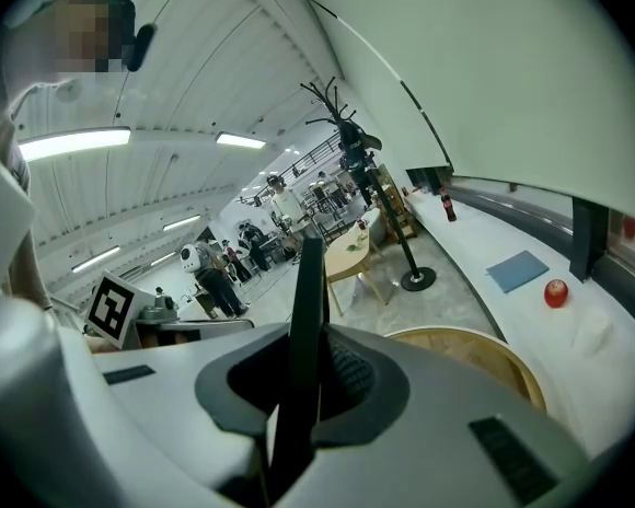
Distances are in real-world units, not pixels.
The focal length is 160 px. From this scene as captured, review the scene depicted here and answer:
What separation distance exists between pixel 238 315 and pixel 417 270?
2.884 m

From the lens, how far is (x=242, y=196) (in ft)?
13.841

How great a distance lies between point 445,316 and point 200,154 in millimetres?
3902

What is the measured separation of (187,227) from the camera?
13.001 feet

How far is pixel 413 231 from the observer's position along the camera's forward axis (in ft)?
6.402

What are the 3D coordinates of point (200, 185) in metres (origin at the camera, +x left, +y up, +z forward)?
(2.786, 1.619, 3.267)

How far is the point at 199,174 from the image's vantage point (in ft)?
9.324

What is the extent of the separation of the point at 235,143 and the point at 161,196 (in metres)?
2.030

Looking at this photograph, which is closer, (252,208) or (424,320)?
(424,320)

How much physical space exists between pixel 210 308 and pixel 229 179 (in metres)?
3.318

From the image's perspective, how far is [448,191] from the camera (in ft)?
4.427

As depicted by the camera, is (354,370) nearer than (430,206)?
Yes

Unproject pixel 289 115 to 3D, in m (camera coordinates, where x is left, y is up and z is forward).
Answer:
(0.549, 2.836, 2.745)

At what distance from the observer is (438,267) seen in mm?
1260

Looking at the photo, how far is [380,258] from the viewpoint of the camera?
77.92 inches

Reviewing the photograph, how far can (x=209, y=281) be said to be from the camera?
8.163 ft

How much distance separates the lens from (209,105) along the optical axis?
4.821ft

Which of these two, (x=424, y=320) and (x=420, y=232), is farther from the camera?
(x=420, y=232)

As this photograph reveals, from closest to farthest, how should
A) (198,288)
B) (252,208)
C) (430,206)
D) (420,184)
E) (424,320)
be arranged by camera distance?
1. (424,320)
2. (430,206)
3. (420,184)
4. (198,288)
5. (252,208)

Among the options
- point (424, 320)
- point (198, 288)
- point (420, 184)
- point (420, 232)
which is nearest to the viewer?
point (424, 320)

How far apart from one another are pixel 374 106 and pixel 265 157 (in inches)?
124.64

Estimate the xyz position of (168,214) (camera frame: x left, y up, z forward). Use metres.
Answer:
(3.807, 0.980, 3.266)

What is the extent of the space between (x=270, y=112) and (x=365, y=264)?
122.21 inches
